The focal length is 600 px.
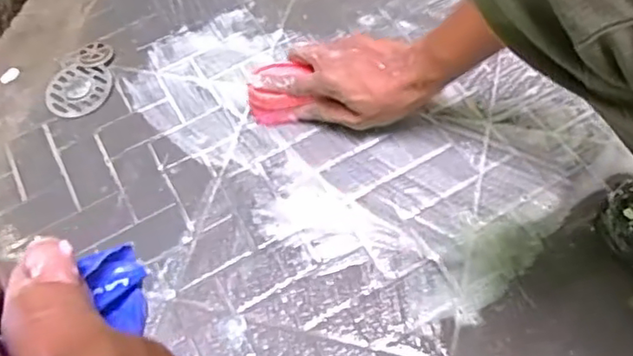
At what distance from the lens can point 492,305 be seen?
0.509m

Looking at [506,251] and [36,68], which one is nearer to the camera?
[506,251]

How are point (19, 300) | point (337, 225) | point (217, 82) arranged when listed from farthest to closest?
point (217, 82)
point (337, 225)
point (19, 300)

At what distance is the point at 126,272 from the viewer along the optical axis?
0.600ft

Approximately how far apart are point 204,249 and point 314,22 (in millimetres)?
300

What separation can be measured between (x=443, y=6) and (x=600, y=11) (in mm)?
499

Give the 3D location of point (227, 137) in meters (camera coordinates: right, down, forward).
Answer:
(-0.092, -0.042, 0.629)

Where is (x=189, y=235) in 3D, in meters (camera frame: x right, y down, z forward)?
(-0.120, 0.054, 0.570)

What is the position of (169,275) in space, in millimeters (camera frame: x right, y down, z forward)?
(-134, 88, 550)

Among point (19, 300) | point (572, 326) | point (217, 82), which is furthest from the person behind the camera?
point (217, 82)

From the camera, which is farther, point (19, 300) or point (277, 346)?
point (277, 346)

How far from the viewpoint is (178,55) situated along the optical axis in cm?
70.0

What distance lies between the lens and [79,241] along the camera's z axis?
577mm

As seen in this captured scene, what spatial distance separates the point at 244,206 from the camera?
0.582m

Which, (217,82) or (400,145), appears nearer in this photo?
(400,145)

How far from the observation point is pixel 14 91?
689 millimetres

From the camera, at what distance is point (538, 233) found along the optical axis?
1.770ft

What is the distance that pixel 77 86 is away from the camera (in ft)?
2.222

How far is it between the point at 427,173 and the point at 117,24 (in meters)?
0.424

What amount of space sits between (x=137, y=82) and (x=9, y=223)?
202 mm

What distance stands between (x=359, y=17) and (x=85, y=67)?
0.318 meters

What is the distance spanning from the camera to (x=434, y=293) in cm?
51.8

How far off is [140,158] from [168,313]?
17.8cm
